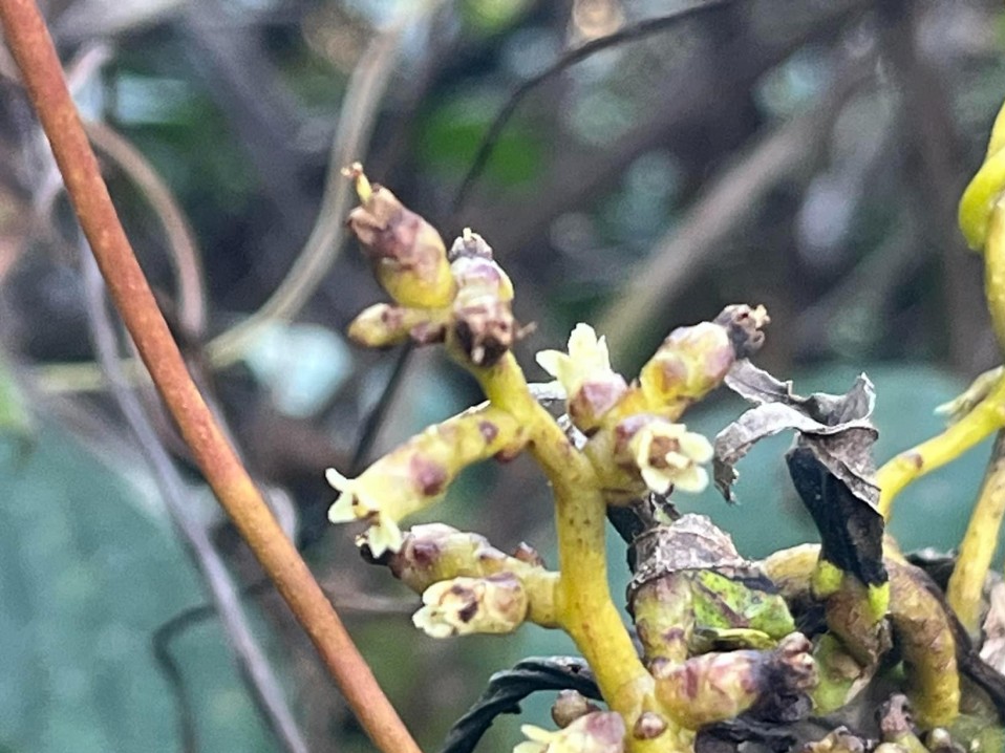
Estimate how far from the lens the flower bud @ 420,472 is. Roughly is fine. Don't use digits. Seven centimetres
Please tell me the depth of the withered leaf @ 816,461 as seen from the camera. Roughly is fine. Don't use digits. Seven centimetres
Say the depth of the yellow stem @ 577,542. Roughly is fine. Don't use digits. Seven centimetres
